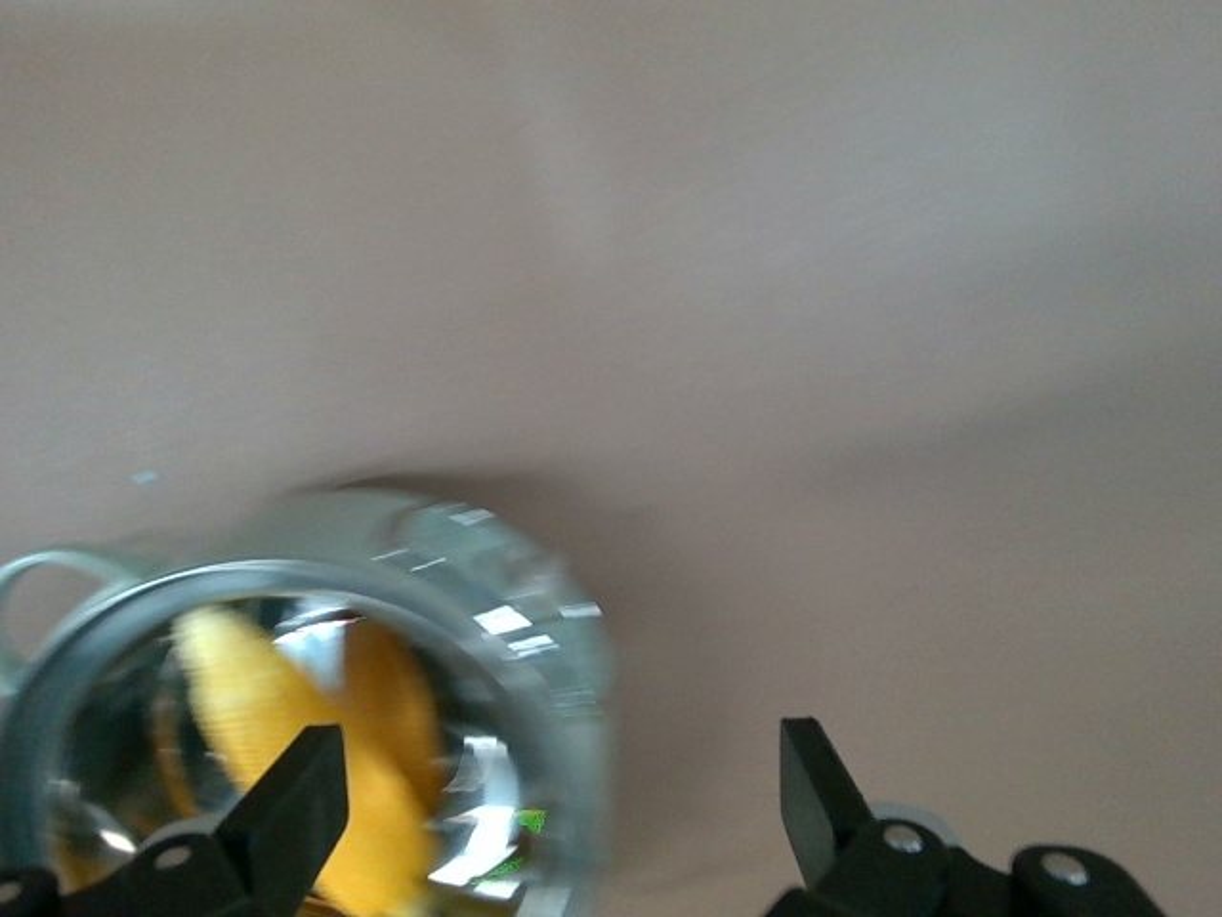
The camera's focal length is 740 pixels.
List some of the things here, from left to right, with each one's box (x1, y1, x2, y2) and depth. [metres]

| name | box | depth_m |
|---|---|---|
| yellow corn cob | [174, 606, 433, 917] | 0.283 |
| yellow corn cob | [340, 619, 445, 814] | 0.308 |

